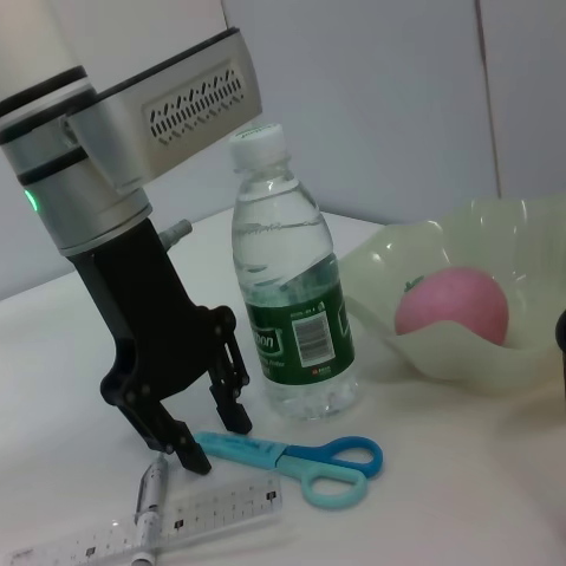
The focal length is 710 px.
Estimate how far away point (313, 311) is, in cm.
40.3
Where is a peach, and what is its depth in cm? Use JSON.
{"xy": [454, 308], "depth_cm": 42.1}
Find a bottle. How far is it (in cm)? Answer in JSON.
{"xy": [293, 295], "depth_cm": 40.1}
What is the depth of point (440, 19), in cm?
56.3
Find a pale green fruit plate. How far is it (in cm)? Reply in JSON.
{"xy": [472, 355], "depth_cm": 39.4}
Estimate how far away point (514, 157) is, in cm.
54.7
